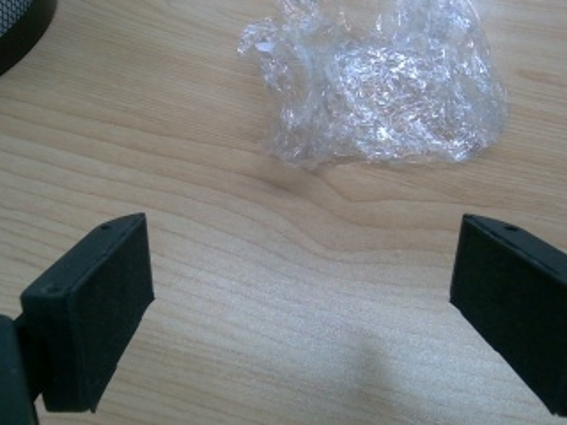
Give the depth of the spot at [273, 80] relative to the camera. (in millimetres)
160 millimetres
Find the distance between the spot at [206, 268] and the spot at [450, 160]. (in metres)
0.117 metres
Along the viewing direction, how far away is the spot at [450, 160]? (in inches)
6.9 inches
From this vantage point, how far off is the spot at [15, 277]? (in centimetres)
14.5 centimetres
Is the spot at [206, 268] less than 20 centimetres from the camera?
yes
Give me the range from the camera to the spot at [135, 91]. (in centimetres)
19.6 centimetres
